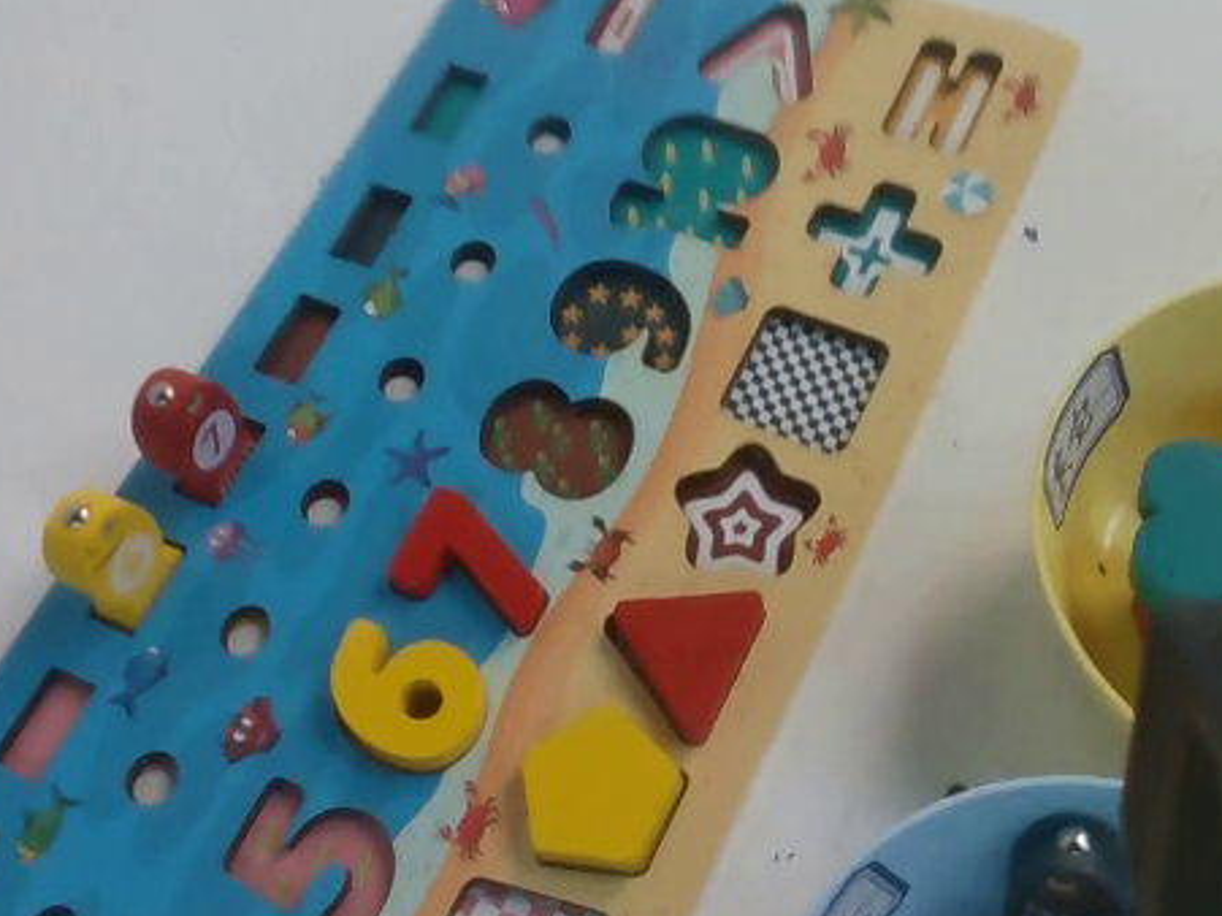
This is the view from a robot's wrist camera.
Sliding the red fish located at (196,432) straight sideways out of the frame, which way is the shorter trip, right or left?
left
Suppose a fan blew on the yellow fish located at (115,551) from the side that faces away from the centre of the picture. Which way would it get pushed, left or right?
right
